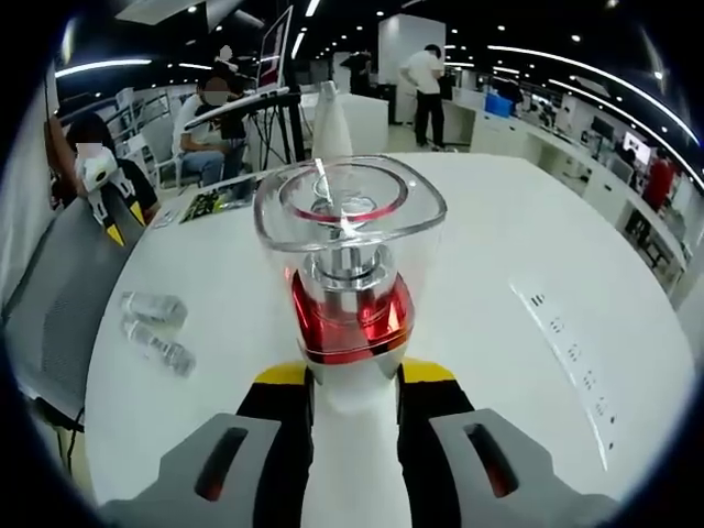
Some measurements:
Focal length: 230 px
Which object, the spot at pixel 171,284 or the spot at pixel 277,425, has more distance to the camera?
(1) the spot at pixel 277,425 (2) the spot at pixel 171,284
2
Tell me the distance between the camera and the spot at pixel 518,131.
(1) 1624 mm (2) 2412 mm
1
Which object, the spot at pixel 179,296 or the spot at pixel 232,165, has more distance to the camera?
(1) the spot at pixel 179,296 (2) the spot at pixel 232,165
2
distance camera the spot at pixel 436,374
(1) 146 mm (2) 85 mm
2
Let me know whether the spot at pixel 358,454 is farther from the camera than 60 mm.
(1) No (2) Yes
2
